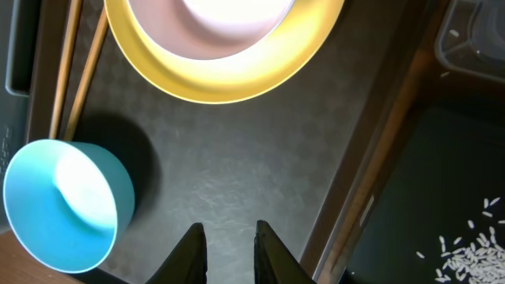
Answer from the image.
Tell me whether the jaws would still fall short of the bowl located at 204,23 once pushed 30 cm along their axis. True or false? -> False.
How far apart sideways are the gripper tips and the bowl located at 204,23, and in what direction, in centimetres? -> Left: 1.7 cm.
